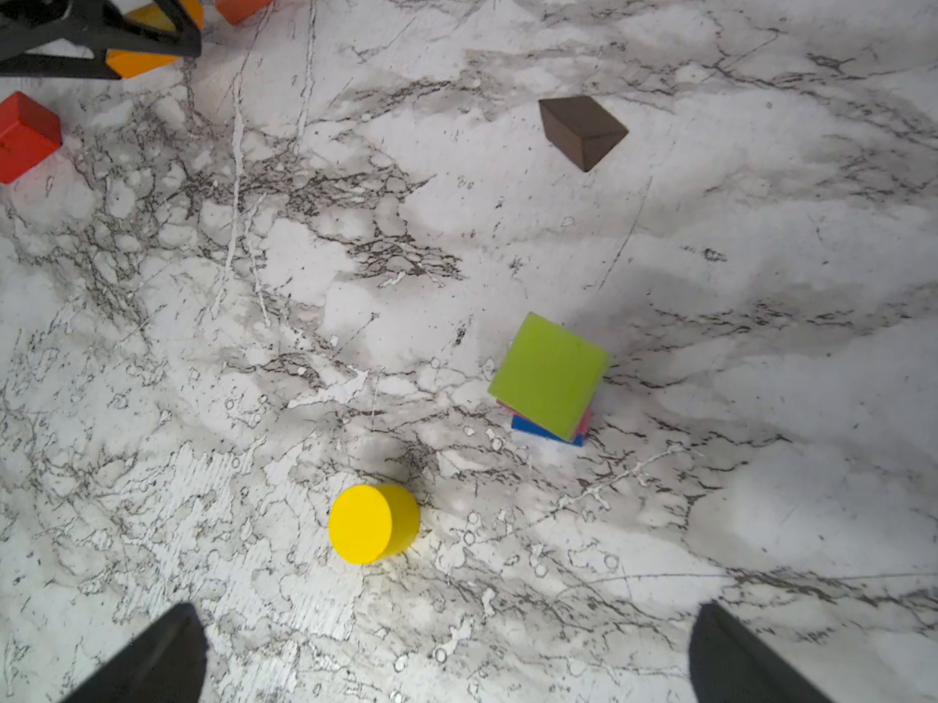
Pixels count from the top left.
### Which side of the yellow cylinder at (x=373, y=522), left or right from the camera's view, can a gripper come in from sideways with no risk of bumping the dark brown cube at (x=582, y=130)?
left

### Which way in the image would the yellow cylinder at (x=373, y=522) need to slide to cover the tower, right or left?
right

